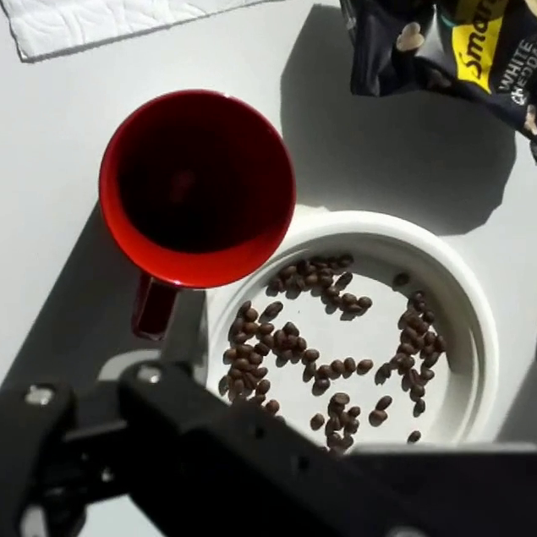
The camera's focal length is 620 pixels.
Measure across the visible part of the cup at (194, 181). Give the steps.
True size ~ 9.0 cm
Edges: (171, 93), (222, 284)
Apparent size = sqrt((222 - 171)**2 + (284 - 93)**2) = 198 px
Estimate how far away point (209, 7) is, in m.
0.376
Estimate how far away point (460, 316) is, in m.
0.442
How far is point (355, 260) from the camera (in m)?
0.427
